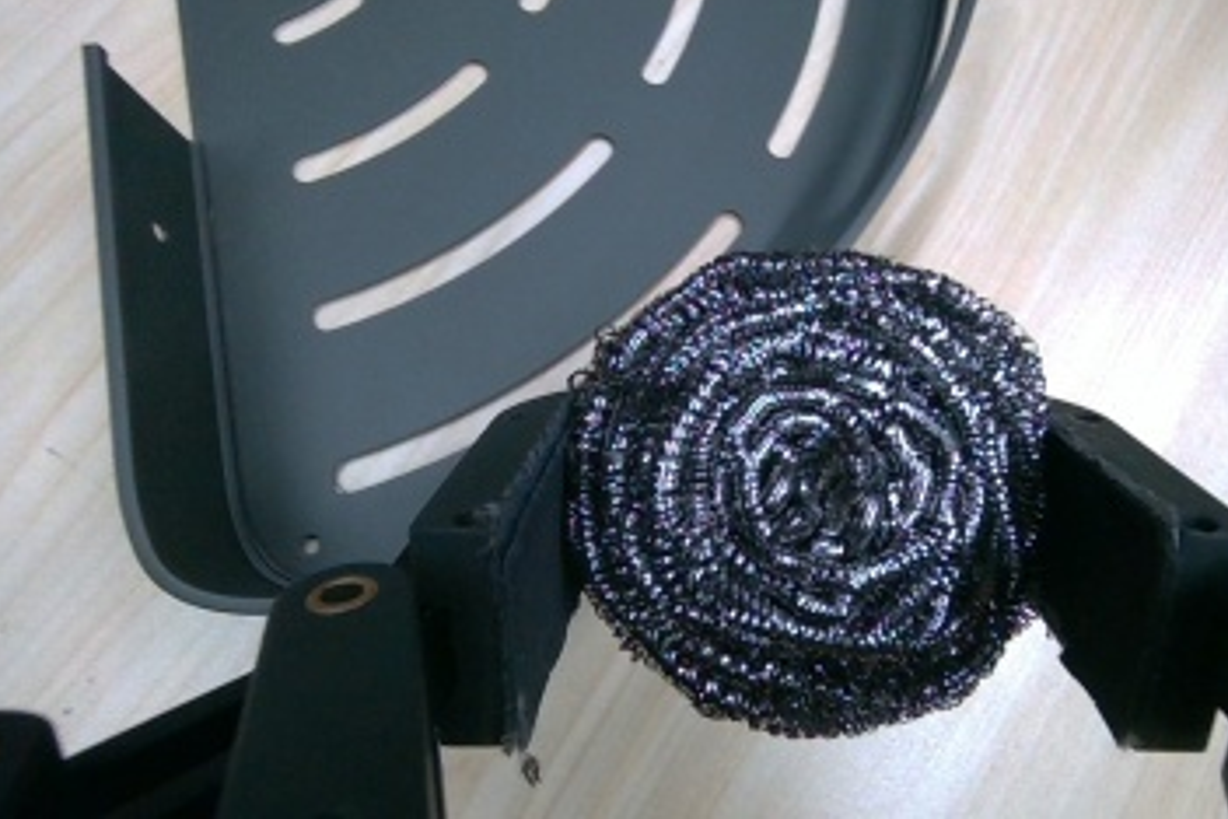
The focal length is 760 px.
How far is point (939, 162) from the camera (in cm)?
21.2
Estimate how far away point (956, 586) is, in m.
0.08
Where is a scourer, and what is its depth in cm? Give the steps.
Location: (813, 400)
Edges: (808, 257), (808, 733)
Apparent span = 733 - 257 = 476 px
Actual span ≈ 5.3 cm
Distance from the camera = focal length * actual span / apparent span = 760 * 5.3 / 476 = 8.5 cm
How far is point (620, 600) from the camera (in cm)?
8.6
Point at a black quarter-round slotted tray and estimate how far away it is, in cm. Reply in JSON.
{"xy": [267, 390], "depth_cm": 18.1}
